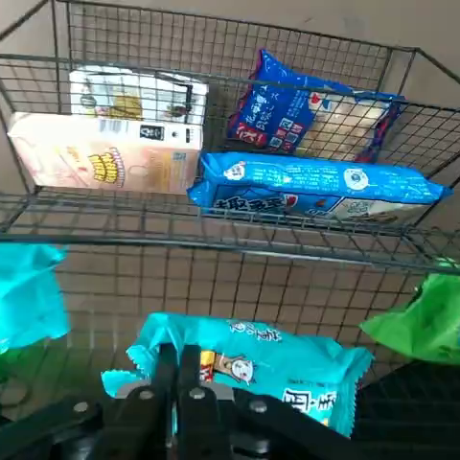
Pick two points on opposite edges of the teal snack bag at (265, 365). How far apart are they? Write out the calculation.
Actual span ≈ 9.1 cm
Opposite edges: (140, 329), (355, 392)
Apparent span = √((355 - 140)² + (392 - 329)²) = 224 px
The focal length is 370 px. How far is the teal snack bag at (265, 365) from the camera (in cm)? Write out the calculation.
Distance = focal length · actual span / apparent span = 370 · 9.1 / 224 = 15.0 cm
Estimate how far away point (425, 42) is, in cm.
45.5
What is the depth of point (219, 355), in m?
0.149
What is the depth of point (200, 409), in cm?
10.0
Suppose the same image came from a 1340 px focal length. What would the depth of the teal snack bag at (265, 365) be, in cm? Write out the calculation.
Distance = focal length · actual span / apparent span = 1340 · 9.1 / 224 = 54.4 cm
